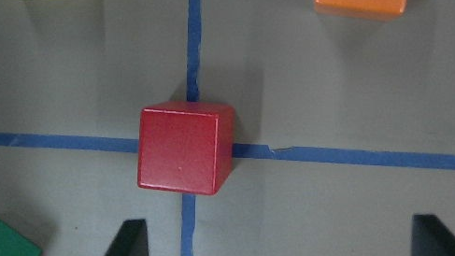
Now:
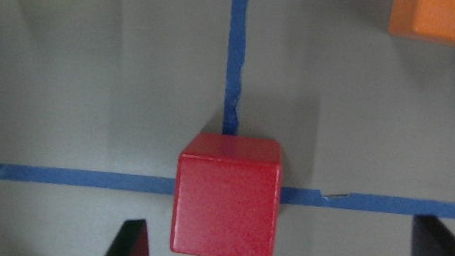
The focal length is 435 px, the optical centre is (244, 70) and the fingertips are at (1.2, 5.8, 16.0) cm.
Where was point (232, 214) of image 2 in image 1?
[186, 155]
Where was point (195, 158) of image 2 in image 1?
[155, 111]
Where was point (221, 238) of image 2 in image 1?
[178, 175]
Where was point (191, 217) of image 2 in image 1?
[153, 159]
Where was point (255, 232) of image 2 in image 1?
[203, 169]
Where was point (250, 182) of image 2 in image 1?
[199, 129]
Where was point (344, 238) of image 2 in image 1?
[290, 185]
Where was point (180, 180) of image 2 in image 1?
[143, 130]
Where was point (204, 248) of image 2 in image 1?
[164, 183]
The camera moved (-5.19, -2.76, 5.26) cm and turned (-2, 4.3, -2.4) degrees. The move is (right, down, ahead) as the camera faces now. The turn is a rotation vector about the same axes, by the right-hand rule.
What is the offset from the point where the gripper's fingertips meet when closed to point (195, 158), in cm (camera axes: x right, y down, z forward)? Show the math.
Match in image 1: (155, 111)
Lens distortion: small
Corrected for the turn = (155, 111) rotated by (2, -4.3, 2.4) degrees = (119, 92)
Shift in x = 119 - 195 = -76 px
Pixels from centre = 119 - 244 = -125 px
Depth = (focal length * move right - pixels from centre * move ahead) / shift = (435 * (-5.19) - (-125) * 5.26) / (-76) = (-2257.65 - (-657.5)) / (-76) = -1600.15 / (-76) = 21.1 cm
Right of the camera = (x - centre x) * depth / focal length = (195 - 244) * 21.1 / 435 = -2.4 cm
Down from the camera = (y - centre y) * depth / focal length = (158 - 70) * 21.1 / 435 = 4.3 cm
Offset = (right, down, depth) - fingertips = (-2.4, 4.3, 21.1) - (1.2, 5.8, 16.0) = (-3.6, -1.5, 5.1) cm
Between the fingers? no
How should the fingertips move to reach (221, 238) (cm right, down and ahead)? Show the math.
Match in image 1: (178, 175)
Lens distortion: small
Corrected for the turn = (178, 175) rotated by (2, -4.3, 2.4) degrees = (141, 157)
Shift in y = 157 - 238 = -81 px
Pixels from centre = 157 - 70 = 87 px
Depth = (focal length * move down - pixels from centre * move ahead) / shift = (435 * (-2.76) - 87 * 5.26) / (-81) = (-1200.6 - 457.62) / (-81) = -1658.22 / (-81) = 20.5 cm
Right of the camera = (x - centre x) * depth / focal length = (221 - 244) * 20.5 / 435 = -1.1 cm
Down from the camera = (y - centre y) * depth / focal length = (238 - 70) * 20.5 / 435 = 7.9 cm
Offset = (right, down, depth) - fingertips = (-1.1, 7.9, 20.5) - (1.2, 5.8, 16.0) = (-2.3, 2.1, 4.5) cm
Between the fingers? no
